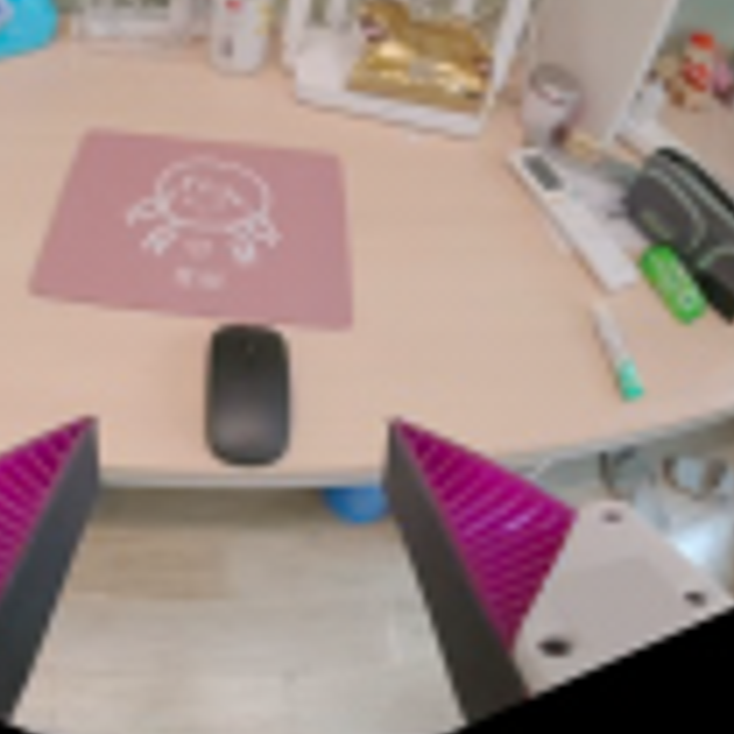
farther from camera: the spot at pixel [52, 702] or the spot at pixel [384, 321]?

spot at pixel [52, 702]

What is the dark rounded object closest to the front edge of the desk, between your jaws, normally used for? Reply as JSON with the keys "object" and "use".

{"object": "computer mouse", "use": "moving a pointer and clicking on a computer screen"}

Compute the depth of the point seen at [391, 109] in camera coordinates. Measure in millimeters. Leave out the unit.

626

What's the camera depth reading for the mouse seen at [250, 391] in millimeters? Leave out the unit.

412

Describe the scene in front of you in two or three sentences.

A light, wood-toned desk holds a pink mat with a white cartoon drawing and a dark computer mouse near the front edge. Various small items, including a dark pouch, a bright green object and a gold package, sit toward the right and back. The two magenta-lined jaws of my gripper reach in from the bottom, above a pale floor.

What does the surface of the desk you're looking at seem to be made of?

It seems to be made of light-coloured wood or a wood-look laminate.

